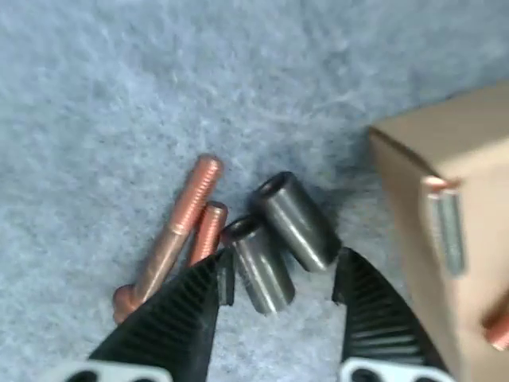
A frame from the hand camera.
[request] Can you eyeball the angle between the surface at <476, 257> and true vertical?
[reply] 90 deg
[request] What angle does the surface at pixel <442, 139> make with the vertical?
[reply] 1 deg
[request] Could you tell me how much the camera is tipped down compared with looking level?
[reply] 70 deg
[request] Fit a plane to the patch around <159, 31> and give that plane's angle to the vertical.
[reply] 90 deg
